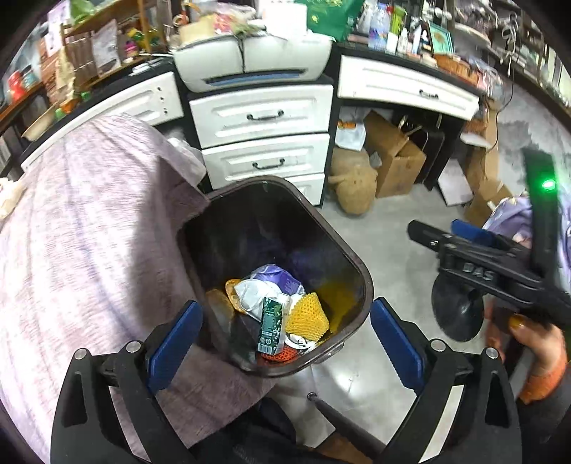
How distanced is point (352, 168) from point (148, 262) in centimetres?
90.1

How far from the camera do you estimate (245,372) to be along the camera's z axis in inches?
8.06

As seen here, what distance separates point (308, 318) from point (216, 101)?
0.608m

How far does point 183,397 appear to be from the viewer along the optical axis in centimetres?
9.7

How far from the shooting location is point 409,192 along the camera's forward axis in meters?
1.101

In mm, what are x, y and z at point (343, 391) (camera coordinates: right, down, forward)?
(195, 516, 595)

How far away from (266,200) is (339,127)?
2.265 feet

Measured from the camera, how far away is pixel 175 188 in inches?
8.81

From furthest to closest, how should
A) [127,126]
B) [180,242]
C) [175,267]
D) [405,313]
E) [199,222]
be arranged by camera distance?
[405,313] → [199,222] → [180,242] → [127,126] → [175,267]

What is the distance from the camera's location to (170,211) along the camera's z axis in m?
0.251

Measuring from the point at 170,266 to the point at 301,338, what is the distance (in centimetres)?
36.0

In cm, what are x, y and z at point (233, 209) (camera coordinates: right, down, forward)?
(-9.7, -5.5, 39.3)

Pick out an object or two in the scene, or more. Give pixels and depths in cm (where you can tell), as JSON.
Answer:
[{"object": "dark brown trash bin", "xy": [364, 282], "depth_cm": 26.7}, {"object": "yellow foam net", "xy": [307, 316]}, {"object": "green milk carton", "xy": [271, 323], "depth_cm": 42.2}, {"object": "printer", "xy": [250, 61], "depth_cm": 40.2}, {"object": "purple-grey cloth-covered chair", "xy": [89, 232]}]

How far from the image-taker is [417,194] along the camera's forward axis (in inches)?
44.10

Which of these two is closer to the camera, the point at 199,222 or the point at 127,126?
the point at 127,126

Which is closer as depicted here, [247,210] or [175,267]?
[175,267]

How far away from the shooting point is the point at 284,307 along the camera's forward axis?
0.436m

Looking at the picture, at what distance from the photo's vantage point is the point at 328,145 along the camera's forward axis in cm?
73.2
